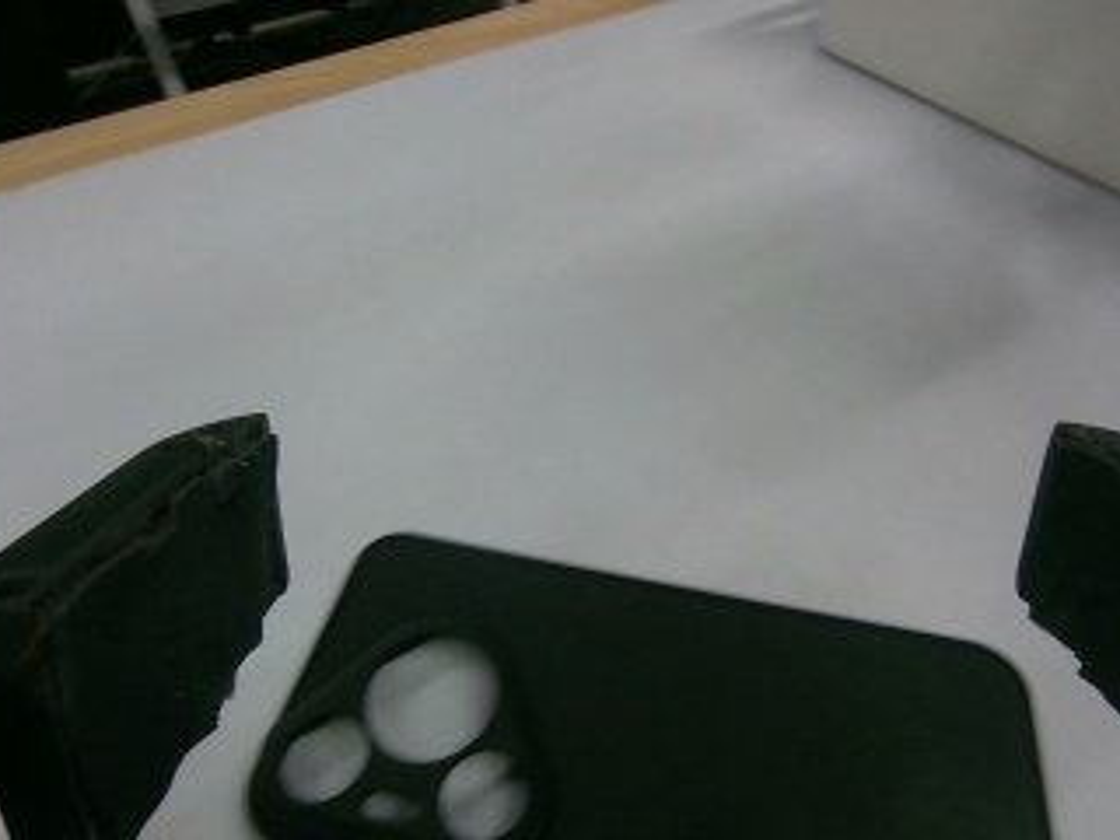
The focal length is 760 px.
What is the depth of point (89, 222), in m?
0.31
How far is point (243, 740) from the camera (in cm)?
17.1
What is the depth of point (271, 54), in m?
1.84
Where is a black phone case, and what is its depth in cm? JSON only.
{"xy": [712, 715], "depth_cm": 16.3}
